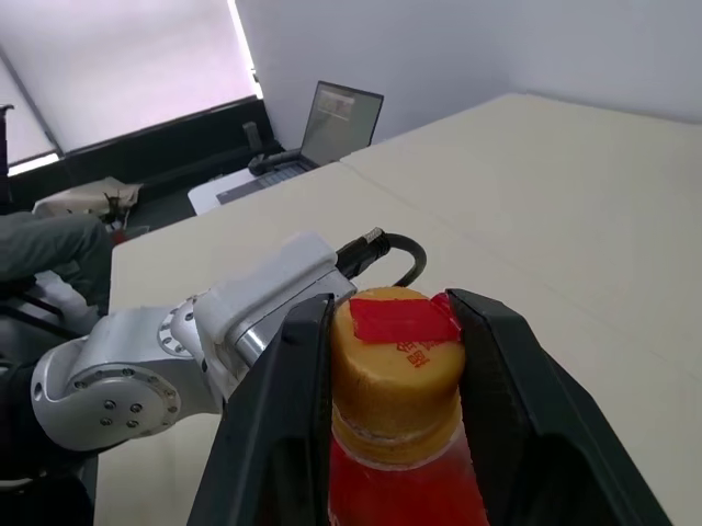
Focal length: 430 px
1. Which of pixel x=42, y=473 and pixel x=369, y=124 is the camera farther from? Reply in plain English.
Pixel x=369, y=124 is the farther one.
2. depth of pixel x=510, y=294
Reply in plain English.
Approximately 383mm.
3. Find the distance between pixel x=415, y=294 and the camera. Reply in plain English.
Roughly 95mm from the viewpoint.
